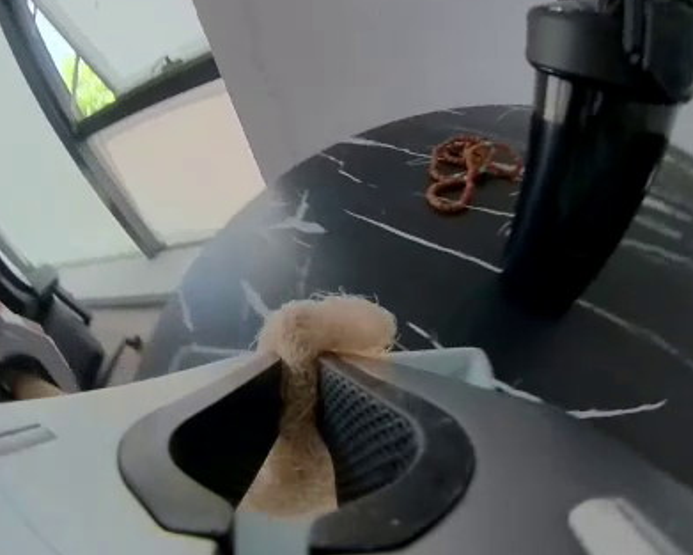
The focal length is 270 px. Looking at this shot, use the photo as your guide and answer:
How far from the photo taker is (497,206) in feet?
0.888

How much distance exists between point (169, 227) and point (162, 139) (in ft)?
1.799

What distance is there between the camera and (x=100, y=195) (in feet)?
3.150

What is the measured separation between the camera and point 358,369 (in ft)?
0.316

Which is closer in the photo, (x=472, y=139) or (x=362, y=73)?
(x=472, y=139)

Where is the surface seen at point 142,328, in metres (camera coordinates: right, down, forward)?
(-1.005, 0.303, 1.131)

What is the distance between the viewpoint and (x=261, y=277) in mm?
262

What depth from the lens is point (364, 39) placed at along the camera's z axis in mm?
483

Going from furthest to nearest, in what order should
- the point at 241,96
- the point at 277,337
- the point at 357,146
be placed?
the point at 241,96 > the point at 357,146 > the point at 277,337

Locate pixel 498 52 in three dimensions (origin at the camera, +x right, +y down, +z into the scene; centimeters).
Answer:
(43.6, -56.2, 52.8)

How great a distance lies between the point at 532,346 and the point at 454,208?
0.506ft

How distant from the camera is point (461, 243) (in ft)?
0.815

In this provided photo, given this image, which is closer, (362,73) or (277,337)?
(277,337)

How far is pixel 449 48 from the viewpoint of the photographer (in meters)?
0.518

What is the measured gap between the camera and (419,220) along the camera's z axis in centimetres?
27.7

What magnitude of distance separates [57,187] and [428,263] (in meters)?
1.876

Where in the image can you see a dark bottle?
(596, 112)

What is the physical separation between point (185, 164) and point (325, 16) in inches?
35.23
